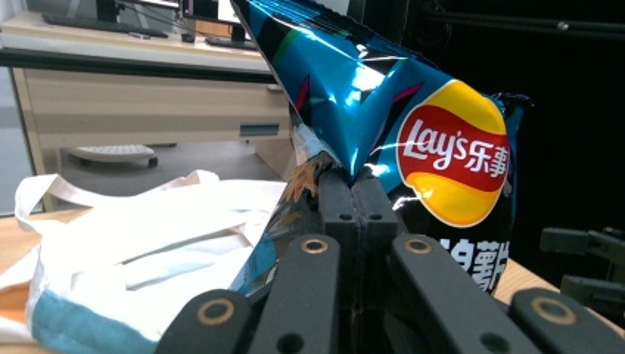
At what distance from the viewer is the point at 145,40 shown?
4.027ft

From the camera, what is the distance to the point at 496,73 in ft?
4.035

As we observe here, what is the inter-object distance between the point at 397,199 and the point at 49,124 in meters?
1.441

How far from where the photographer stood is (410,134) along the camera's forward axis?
0.396 feet

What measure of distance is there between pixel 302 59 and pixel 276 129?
160.4 cm

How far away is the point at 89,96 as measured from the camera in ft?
3.846

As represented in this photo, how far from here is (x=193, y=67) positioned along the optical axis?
1037mm

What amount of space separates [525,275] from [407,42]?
120.5cm

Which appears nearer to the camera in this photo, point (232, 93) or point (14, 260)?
point (14, 260)

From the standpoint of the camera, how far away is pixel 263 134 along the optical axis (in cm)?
165.8

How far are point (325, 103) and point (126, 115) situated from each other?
4.603 feet

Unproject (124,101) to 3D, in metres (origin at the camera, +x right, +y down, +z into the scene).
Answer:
(-0.735, -0.298, 1.241)

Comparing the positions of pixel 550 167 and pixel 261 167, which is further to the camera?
pixel 261 167

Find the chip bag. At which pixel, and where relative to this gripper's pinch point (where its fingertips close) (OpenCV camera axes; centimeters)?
[411, 126], offset (2.8, -2.7, 0.8)

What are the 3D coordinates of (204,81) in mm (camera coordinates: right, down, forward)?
(-466, -409, 1368)

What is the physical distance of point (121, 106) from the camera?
4.088ft

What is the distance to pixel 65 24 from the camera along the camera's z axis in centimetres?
115.9

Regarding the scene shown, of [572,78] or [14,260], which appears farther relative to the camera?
[572,78]
